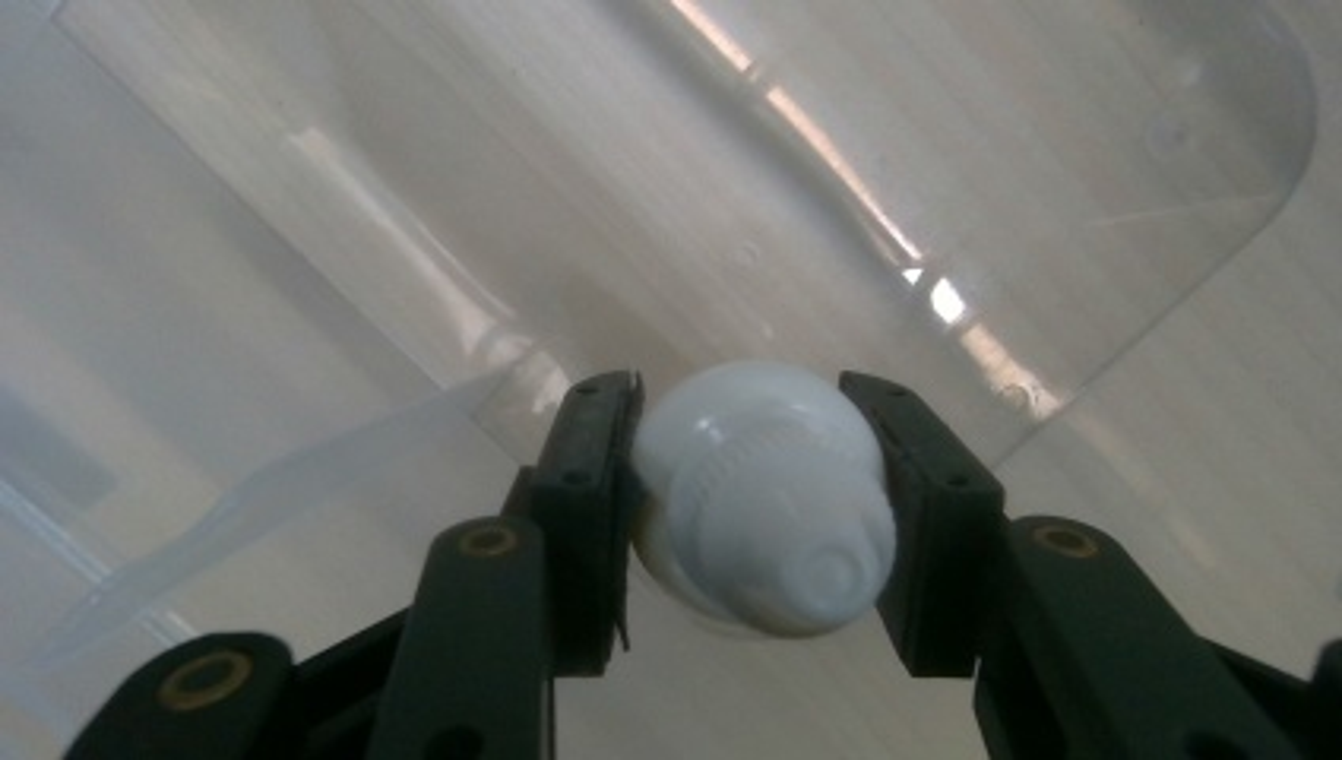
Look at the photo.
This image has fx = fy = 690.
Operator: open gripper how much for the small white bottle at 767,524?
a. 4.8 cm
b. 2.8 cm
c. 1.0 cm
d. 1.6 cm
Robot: b. 2.8 cm
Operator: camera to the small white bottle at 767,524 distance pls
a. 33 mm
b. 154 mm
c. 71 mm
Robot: c. 71 mm
